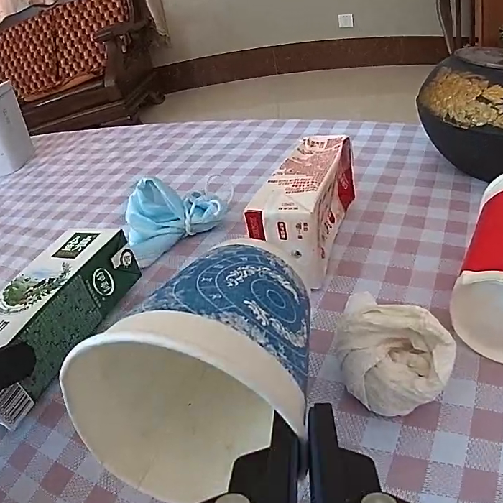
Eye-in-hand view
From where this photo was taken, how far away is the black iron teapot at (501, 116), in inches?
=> The camera is 10.0 in from the black iron teapot at (501, 116).
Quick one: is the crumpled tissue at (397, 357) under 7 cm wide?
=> yep
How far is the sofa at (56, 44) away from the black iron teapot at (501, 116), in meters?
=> approx 2.696 m
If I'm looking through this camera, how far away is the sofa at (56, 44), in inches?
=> Depth: 77.7 in.
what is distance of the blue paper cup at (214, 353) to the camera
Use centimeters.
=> That's 10.1 cm.
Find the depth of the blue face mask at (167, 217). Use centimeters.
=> 29.5 cm, roughly.
